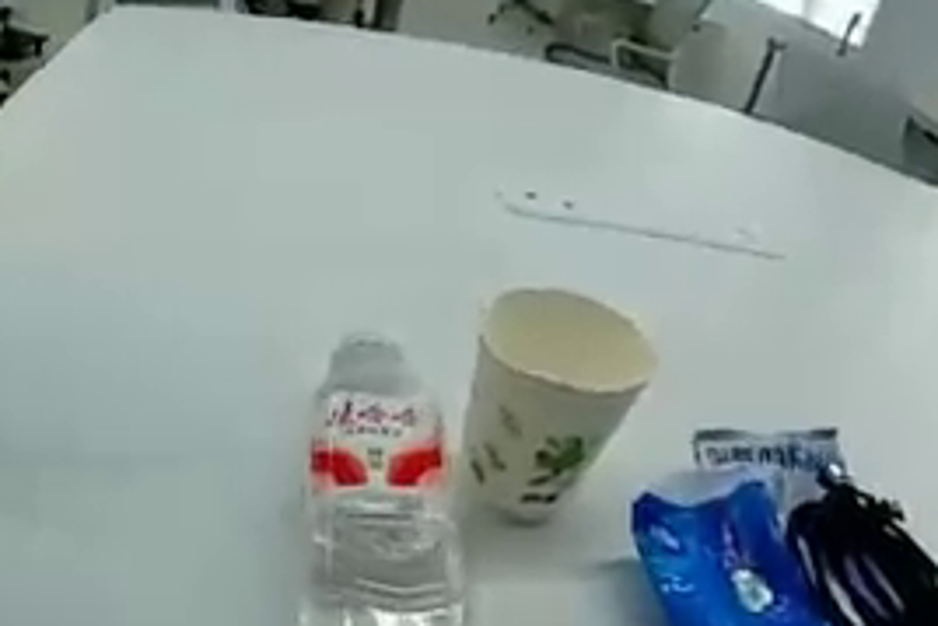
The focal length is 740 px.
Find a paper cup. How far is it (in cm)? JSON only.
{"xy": [551, 389], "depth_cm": 26.4}
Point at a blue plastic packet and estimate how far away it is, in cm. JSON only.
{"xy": [729, 582], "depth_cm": 28.7}
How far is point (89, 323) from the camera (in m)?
0.343
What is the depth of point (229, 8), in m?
2.292
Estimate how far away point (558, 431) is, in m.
0.278
